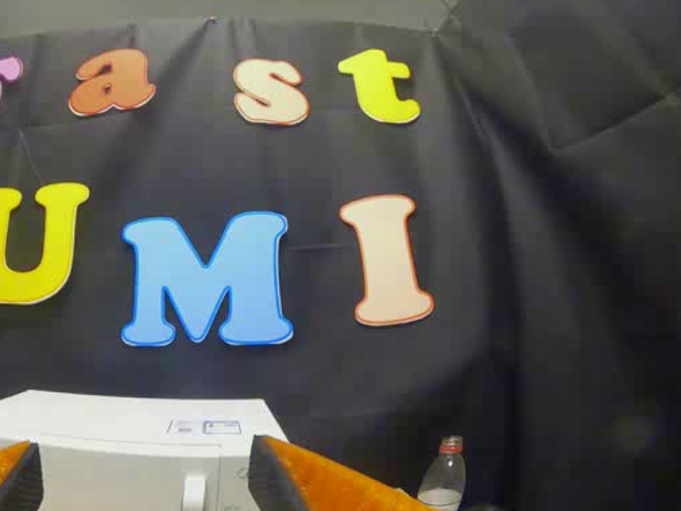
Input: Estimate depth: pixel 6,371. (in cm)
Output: Roughly 66.3 cm
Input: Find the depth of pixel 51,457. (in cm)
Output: Roughly 31.7 cm
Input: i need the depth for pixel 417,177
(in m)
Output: Roughly 0.993 m
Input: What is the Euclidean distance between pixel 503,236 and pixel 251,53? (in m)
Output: Roughly 0.839 m
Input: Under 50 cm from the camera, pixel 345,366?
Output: No
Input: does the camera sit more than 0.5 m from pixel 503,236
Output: Yes
